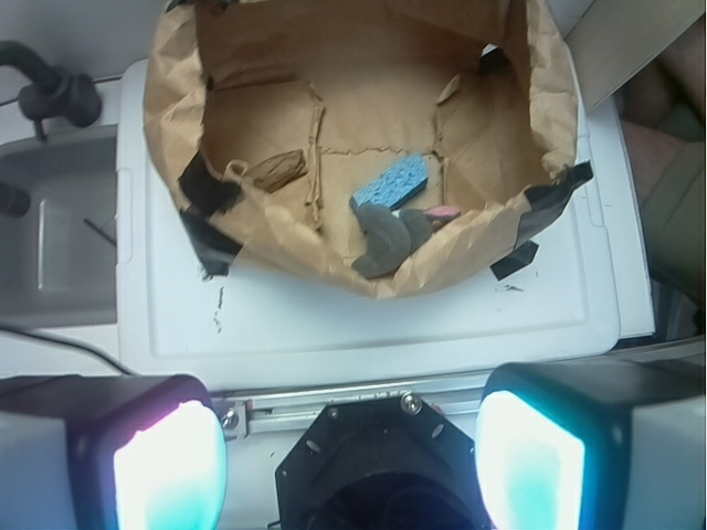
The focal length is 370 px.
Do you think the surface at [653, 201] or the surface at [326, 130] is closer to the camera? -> the surface at [326, 130]
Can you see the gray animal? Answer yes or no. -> yes
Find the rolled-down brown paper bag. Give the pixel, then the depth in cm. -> [286, 239], 16.9 cm
